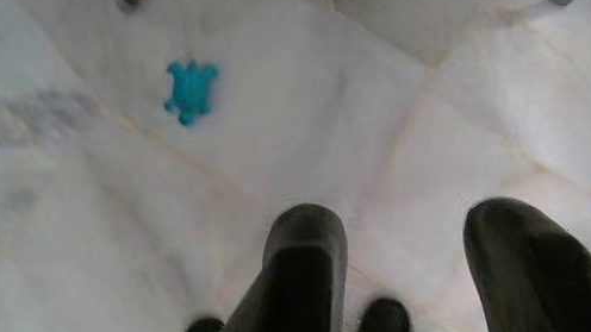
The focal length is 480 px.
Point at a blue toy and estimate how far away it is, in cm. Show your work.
Location: (191, 92)
Opposite edges: (188, 125), (193, 61)
Span in pixels = √((193 − 188)² + (125 − 61)²) = 64 px
Physical span ≈ 9.1 cm
Depth = focal length × physical span / span in pixels = 480 × 9.1 / 64 = 68.2 cm
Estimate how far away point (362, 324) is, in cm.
63.7
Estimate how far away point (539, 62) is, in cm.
65.4
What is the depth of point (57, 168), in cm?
69.0
